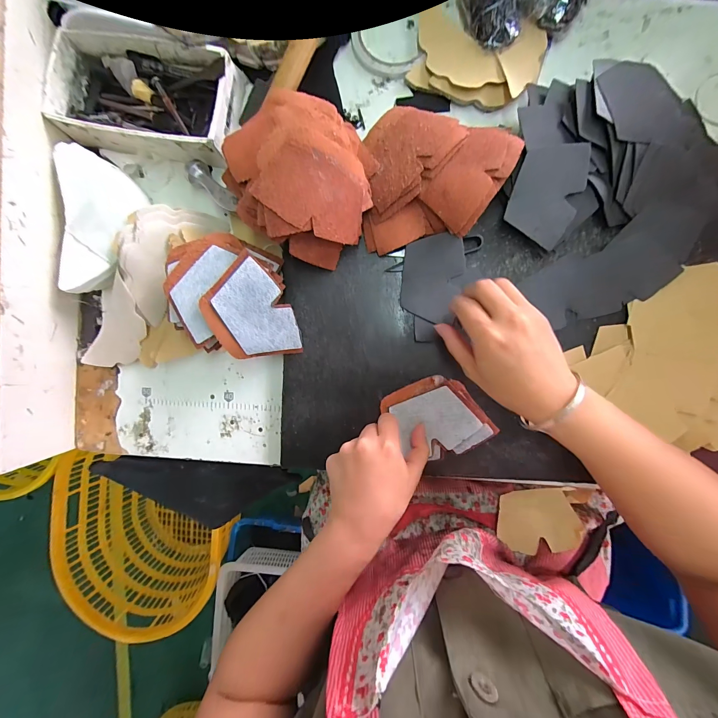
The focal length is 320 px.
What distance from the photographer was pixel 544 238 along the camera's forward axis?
310mm

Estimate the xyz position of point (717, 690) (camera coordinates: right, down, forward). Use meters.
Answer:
(0.199, 0.184, 0.176)

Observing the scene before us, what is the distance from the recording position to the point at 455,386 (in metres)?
0.335

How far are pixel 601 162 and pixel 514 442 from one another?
0.283 metres

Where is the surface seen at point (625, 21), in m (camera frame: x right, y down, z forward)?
(0.278, -0.352, 0.331)

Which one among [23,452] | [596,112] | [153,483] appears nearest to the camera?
[596,112]

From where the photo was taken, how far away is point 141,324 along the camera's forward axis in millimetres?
351

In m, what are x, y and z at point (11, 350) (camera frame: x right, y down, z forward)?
(-0.332, -0.009, 0.304)

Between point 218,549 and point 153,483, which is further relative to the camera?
point 218,549

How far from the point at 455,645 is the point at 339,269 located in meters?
0.323

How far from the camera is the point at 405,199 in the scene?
311mm

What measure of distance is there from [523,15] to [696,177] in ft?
0.765

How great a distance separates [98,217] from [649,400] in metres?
0.581

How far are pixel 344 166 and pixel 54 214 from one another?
1.037 ft

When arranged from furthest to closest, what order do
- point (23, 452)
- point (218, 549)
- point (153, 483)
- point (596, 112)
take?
point (218, 549) > point (153, 483) > point (23, 452) > point (596, 112)

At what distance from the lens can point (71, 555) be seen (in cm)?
88.0

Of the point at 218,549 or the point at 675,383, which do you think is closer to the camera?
the point at 675,383

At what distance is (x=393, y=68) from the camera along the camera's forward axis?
1.124 ft

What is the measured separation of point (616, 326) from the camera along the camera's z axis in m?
0.321

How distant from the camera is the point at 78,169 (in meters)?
0.325

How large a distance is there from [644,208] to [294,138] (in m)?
0.333

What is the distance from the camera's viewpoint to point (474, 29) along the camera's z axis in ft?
1.071

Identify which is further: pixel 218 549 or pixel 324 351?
pixel 218 549
